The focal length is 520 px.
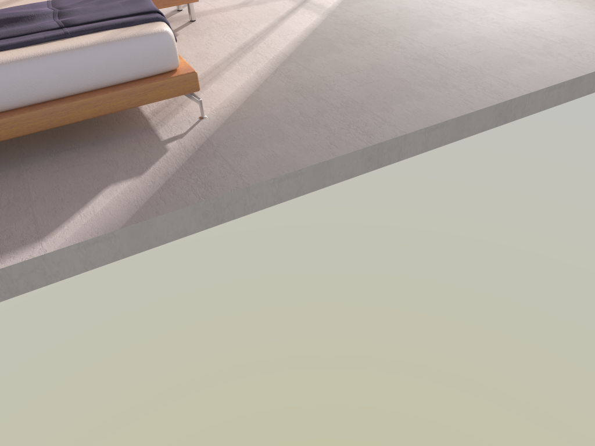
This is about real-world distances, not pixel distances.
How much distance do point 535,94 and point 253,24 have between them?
2552 millimetres

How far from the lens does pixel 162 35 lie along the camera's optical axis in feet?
9.61

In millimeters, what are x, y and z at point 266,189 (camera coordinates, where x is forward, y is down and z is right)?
(2710, -176, -164)

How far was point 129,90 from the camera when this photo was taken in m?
2.94

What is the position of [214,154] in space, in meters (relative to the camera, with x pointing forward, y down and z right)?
(2.91, -0.39, -0.47)

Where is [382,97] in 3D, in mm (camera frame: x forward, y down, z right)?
(3378, -825, 554)

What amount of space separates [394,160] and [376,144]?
206 millimetres

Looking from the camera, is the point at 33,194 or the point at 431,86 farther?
the point at 431,86

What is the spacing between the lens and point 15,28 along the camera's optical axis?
2920 mm

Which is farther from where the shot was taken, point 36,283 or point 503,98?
point 503,98

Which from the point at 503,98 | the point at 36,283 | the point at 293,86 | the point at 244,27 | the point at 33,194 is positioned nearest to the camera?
the point at 36,283

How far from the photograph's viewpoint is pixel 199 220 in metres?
2.61

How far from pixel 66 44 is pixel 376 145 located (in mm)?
1778

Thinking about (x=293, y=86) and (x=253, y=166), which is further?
(x=293, y=86)

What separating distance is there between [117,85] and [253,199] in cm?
108

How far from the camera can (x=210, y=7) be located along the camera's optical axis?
515 cm

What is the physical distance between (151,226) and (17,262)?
1.95 feet

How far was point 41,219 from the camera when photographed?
8.22 feet

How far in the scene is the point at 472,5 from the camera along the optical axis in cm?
480

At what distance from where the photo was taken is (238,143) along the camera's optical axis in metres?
3.00

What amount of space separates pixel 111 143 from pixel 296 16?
251 centimetres

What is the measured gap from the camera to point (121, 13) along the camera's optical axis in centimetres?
309

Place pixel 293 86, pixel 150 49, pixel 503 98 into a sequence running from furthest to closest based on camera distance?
pixel 293 86 → pixel 503 98 → pixel 150 49
